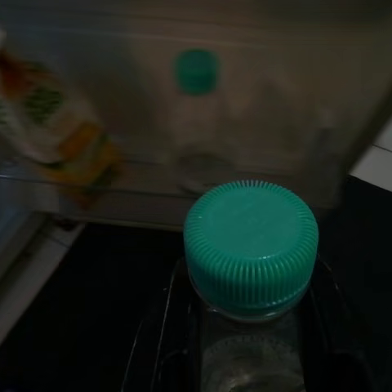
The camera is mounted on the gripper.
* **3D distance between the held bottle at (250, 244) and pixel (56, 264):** 54.9 centimetres
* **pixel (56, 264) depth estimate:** 55.1 centimetres
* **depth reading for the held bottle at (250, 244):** 6.7 centimetres
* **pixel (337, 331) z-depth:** 6.8 centimetres
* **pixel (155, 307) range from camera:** 7.6 centimetres
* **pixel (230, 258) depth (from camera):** 6.5 centimetres
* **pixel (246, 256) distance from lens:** 6.5 centimetres
